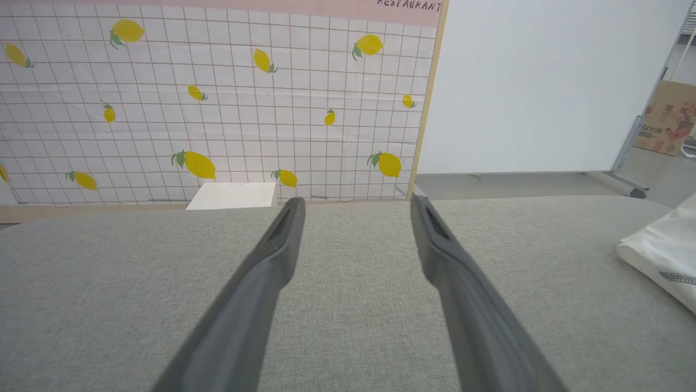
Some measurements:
Operator: depth from camera for the lemon-patterned panel located at (217, 98)
Report lengths in m.
Robot: 0.714
Operator: distance the spot at (504, 202) and the lemon-patterned panel located at (217, 98)
Report lengths in m.
Robot: 0.717
Operator: Checking: how far is the spot at (519, 114) from my camera right now? Report lengths in m.
Robot: 1.065
Operator: depth from camera for the spot at (62, 71)
Report lengths in m.
Robot: 0.623
Operator: Which has the larger depth value, the spot at (69, 136) or the spot at (504, 202)?
Robot: spot at (69, 136)
